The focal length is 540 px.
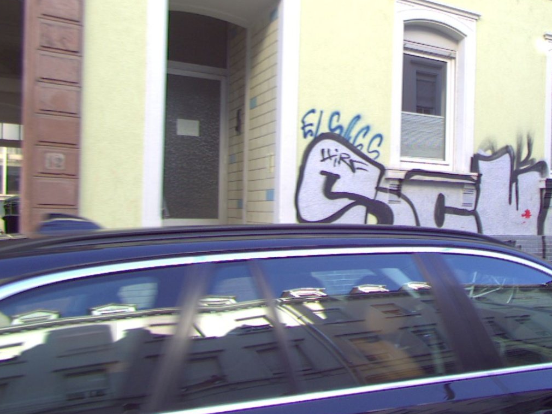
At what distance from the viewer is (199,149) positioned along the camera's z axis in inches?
311

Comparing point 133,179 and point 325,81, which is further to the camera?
point 325,81

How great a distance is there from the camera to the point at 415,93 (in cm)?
945

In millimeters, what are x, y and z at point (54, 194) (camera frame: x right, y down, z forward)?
(-1896, -99, 5028)

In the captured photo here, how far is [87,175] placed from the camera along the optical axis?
5.19 m

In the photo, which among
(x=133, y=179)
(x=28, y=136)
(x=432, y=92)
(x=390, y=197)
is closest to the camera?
(x=28, y=136)

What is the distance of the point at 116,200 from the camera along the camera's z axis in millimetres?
5290

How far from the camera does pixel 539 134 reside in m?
7.43

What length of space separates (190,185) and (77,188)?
2.70m

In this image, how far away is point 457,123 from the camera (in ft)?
22.6

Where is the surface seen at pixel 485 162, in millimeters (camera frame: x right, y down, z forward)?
(2841, -582, 6997)

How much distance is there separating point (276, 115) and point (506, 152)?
341cm

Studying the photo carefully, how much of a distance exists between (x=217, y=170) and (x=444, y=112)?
327 centimetres

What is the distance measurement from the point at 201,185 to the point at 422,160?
124 inches

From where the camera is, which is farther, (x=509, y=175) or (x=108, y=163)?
(x=509, y=175)

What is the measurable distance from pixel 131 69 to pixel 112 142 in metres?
0.71

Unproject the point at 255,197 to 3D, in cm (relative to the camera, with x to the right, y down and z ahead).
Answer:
(-21, -10, 628)

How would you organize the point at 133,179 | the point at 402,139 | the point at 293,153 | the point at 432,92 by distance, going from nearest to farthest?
the point at 133,179 < the point at 293,153 < the point at 402,139 < the point at 432,92

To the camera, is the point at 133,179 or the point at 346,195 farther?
the point at 346,195

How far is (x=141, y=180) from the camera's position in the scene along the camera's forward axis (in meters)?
5.39

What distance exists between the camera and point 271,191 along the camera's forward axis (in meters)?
5.94

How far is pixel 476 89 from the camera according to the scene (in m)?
6.95

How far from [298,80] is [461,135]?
7.89 ft
